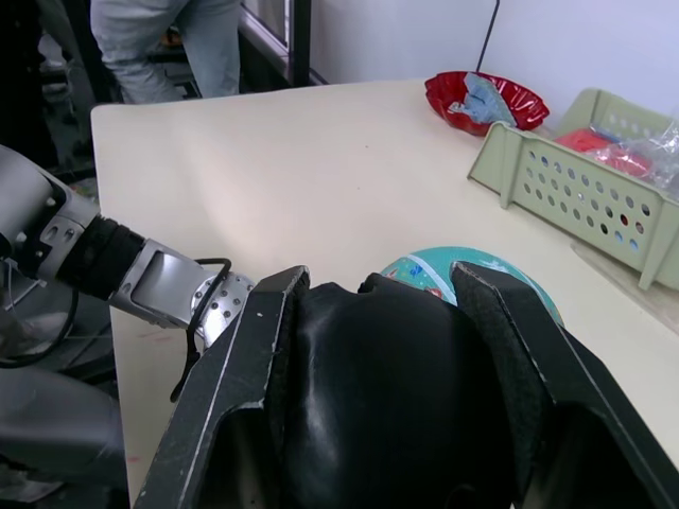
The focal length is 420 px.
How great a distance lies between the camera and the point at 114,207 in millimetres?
546

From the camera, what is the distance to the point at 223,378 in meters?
0.06

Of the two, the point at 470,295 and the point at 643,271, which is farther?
the point at 643,271

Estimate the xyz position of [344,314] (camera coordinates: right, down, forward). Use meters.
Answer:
(0.001, 0.012, 0.078)

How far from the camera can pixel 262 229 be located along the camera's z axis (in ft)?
1.75

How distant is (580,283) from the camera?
1.633 ft

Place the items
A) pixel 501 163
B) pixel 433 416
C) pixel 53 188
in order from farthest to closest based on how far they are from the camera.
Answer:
1. pixel 501 163
2. pixel 53 188
3. pixel 433 416

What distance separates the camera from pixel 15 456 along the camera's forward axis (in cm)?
44.7

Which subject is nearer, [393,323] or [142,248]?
[393,323]

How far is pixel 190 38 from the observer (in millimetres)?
1228

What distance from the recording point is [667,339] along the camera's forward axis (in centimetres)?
44.5

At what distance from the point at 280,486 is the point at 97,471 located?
0.58 meters

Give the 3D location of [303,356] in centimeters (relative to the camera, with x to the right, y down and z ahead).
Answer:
(-0.6, 1.9, 7.3)

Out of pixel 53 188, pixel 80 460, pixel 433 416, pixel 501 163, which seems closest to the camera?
pixel 433 416

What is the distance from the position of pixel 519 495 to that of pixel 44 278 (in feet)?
1.15

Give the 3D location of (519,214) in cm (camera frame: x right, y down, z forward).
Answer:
(25.8, -4.8, 58.8)

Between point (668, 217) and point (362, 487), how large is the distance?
534 mm

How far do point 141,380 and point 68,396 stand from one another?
18.7 centimetres

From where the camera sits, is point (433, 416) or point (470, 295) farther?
point (470, 295)

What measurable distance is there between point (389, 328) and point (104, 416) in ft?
1.83

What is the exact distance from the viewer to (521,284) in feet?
0.26

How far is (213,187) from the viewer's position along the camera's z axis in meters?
0.59
